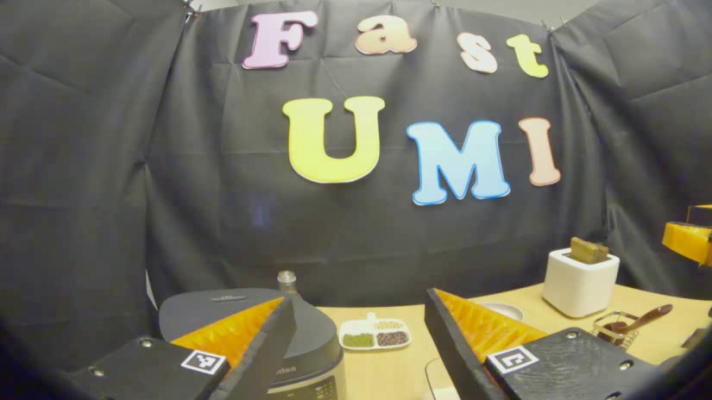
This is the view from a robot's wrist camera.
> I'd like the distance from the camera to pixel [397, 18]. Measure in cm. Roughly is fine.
96 cm.
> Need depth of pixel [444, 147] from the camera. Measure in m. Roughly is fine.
0.91 m.
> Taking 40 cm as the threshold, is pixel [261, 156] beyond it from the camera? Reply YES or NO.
YES.
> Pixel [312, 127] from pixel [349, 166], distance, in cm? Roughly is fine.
20 cm.
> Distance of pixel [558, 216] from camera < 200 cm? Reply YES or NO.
YES.
